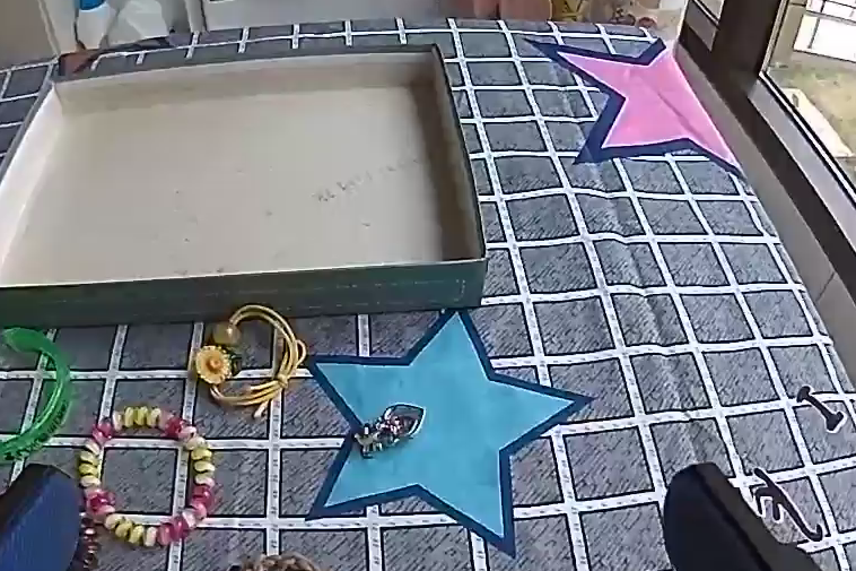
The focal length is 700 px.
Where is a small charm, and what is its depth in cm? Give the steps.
Position in the image: (401, 422)
Opposite edges: (356, 443), (423, 411)
Size in the image = sqrt((423 - 356)**2 + (443 - 411)**2) = 74 px
Actual size ~ 3.4 cm
Distance from the camera = focal length * actual size / size in the image = 700 * 3.4 / 74 = 32.2 cm
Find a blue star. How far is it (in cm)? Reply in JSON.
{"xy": [477, 412], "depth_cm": 31.7}
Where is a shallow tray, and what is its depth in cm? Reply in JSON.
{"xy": [295, 182], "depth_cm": 42.0}
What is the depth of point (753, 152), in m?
1.107
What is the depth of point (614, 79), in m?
0.499
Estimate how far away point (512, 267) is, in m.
0.376
